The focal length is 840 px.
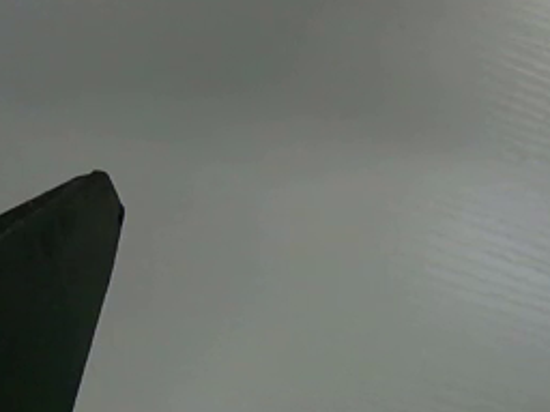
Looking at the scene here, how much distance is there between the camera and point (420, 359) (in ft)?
0.904

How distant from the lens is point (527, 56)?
0.224 meters

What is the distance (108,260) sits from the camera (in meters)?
0.155

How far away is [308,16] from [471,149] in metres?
0.061

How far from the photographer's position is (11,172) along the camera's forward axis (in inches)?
10.35

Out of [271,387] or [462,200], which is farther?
[271,387]

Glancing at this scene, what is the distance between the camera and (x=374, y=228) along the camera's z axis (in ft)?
0.839

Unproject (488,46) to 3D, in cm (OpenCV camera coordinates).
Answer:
(5.9, -4.4, 22.4)

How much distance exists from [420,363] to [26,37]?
15.5 centimetres

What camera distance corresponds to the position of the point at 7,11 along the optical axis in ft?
0.786

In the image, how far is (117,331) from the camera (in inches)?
11.21

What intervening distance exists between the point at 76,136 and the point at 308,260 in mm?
78

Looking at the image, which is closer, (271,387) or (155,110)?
(155,110)

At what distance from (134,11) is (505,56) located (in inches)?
4.07

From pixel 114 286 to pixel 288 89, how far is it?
3.42 inches

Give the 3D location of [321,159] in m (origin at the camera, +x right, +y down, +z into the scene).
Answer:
(0.014, -0.014, 0.248)

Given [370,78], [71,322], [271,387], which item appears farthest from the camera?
[271,387]

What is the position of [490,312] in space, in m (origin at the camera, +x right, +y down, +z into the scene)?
(0.068, 0.033, 0.264)

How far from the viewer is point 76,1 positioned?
0.235m

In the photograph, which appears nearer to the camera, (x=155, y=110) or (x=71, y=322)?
(x=71, y=322)

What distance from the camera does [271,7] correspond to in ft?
0.749

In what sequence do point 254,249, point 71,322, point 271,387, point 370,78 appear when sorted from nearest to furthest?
point 71,322
point 370,78
point 254,249
point 271,387

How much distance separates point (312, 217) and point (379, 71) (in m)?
0.050
